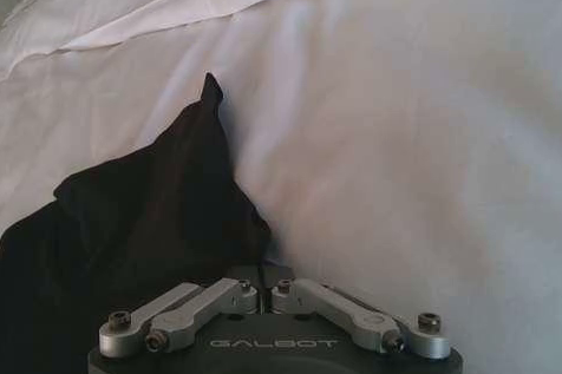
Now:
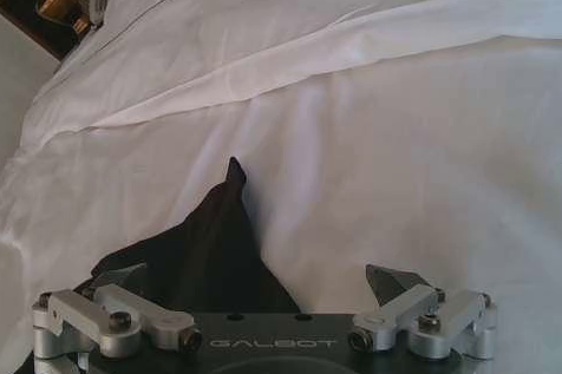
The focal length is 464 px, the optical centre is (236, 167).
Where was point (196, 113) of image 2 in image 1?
[173, 31]
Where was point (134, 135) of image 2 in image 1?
[106, 56]
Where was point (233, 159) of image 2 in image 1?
[209, 76]
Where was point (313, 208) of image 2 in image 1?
[293, 126]
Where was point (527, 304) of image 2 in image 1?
[520, 226]
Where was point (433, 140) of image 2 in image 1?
[431, 54]
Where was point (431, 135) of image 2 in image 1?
[428, 47]
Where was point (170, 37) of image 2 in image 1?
out of view
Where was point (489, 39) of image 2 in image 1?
out of view
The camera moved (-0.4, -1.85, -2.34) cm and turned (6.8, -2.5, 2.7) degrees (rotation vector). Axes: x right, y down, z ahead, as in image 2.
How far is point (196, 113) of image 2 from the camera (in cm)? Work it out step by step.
In image 1: (173, 31)
Lens distortion: small
With the camera's turn undone = (173, 31) rotated by (-6.8, 2.5, -2.7) degrees = (190, 92)
Disparity in y = 92 - 113 = -21 px
Pixels from centre = 92 - 167 = -75 px
Depth = (focal length * move down - pixels from centre * move ahead) / disparity = (464 * (-1.85) - (-75) * (-2.34)) / (-21) = (-858.4 - 175.5) / (-21) = -1033.9 / (-21) = 49.2 cm
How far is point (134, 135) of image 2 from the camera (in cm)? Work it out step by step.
In image 1: (106, 56)
Lens distortion: small
With the camera's turn undone = (106, 56) rotated by (-6.8, 2.5, -2.7) degrees = (126, 119)
Disparity in y = 119 - 135 = -16 px
Pixels from centre = 119 - 167 = -48 px
Depth = (focal length * move down - pixels from centre * move ahead) / disparity = (464 * (-1.85) - (-48) * (-2.34)) / (-16) = (-858.4 - 112.32) / (-16) = -970.72 / (-16) = 60.7 cm
